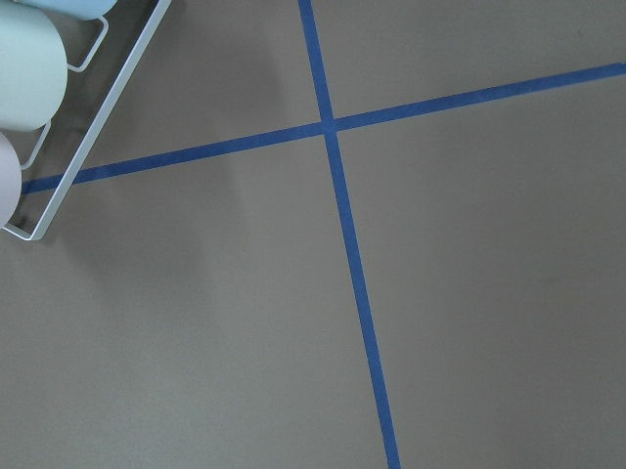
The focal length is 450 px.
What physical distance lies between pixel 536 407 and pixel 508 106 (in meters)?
0.241

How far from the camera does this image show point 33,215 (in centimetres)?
36.2

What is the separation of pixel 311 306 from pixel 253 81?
7.21 inches

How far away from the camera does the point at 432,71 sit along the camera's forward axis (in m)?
0.354

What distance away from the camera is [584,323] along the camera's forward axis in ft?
1.184

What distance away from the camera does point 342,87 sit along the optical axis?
0.356 meters

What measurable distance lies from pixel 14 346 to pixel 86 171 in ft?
0.507

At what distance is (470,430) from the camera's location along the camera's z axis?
36.6 centimetres

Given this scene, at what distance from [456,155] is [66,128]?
1.010 ft

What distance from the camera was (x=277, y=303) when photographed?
14.32 inches

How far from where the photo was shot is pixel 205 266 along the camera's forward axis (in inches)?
14.29

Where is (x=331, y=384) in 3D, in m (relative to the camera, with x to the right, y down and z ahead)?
(0.014, 0.119, 0.366)

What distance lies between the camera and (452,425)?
366mm

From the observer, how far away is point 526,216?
0.358 metres

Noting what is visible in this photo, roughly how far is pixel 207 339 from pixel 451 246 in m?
0.208

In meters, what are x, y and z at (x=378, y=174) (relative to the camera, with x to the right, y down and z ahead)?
(0.051, -0.049, 0.358)

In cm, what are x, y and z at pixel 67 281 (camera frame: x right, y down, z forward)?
(-19.7, 3.6, 36.5)

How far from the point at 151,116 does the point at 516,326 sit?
0.334 metres
